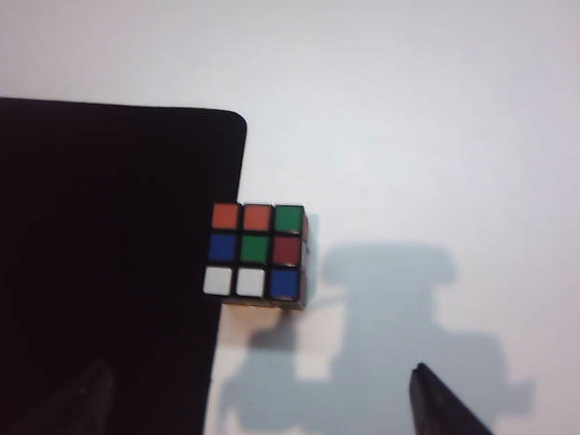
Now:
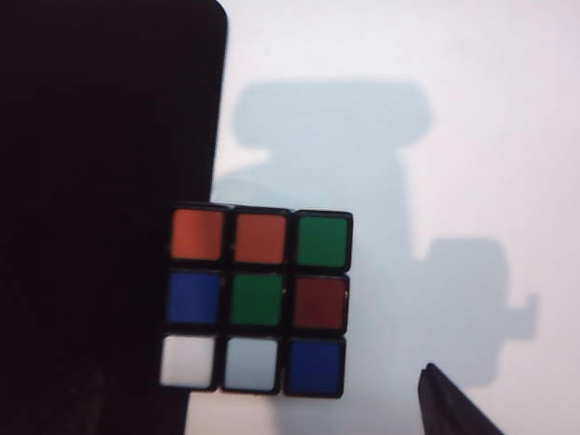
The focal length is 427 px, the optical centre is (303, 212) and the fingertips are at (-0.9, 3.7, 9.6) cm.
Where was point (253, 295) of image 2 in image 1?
[252, 246]
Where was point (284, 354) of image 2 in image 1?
[268, 277]
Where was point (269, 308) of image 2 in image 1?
[260, 253]
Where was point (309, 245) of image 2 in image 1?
[281, 221]
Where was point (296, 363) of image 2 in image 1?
[274, 282]
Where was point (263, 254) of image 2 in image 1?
[257, 225]
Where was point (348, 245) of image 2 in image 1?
[301, 221]
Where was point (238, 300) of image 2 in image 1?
[244, 249]
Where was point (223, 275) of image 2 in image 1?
[237, 236]
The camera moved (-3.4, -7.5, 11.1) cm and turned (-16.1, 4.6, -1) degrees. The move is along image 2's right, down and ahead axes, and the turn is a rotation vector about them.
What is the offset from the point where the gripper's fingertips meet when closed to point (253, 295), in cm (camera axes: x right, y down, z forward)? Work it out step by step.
Match in image 1: (252, 246)
Lens distortion: small
Without the rotation = (252, 246) rotated by (16.1, -4.6, 1) degrees = (216, 123)
Shift in y = 123 − 295 = -172 px
Pixels from centre = 123 − 212 = -89 px
Depth = (focal length × move down − pixels from centre × move ahead) ÷ shift = (427 × (-7.5) − (-89) × 11.1) ÷ (-172) = (-3202.5 − (-987.9)) ÷ (-172) = -2214.6 ÷ (-172) = 12.9 cm
Right of the camera = (x − centre x) × depth ÷ focal length = (253 − 303) × 12.9 ÷ 427 = -1.5 cm
Down from the camera = (y − centre y) × depth ÷ focal length = (295 − 212) × 12.9 ÷ 427 = 2.5 cm
Offset = (right, down, depth) − fingertips = (-1.5, 2.5, 12.9) − (-0.9, 3.7, 9.6) = (-0.6, -1.2, 3.3) cm
Between the fingers? no
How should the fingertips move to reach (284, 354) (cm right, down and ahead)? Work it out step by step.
Match in image 1: (268, 277)
Lens distortion: small
Without the rotation = (268, 277) rotated by (16.1, -4.6, 1) degrees = (233, 155)
Shift in y = 155 − 354 = -199 px
Pixels from centre = 155 − 212 = -57 px
Depth = (focal length × move down − pixels from centre × move ahead) ÷ shift = (427 × (-7.5) − (-57) × 11.1) ÷ (-199) = (-3202.5 − (-632.7)) ÷ (-199) = -2569.8 ÷ (-199) = 12.9 cm
Right of the camera = (x − centre x) × depth ÷ focal length = (284 − 303) × 12.9 ÷ 427 = -0.6 cm
Down from the camera = (y − centre y) × depth ÷ focal length = (354 − 212) × 12.9 ÷ 427 = 4.3 cm
Offset = (right, down, depth) − fingertips = (-0.6, 4.3, 12.9) − (-0.9, 3.7, 9.6) = (0.3, 0.6, 3.3) cm
Between the fingers? no
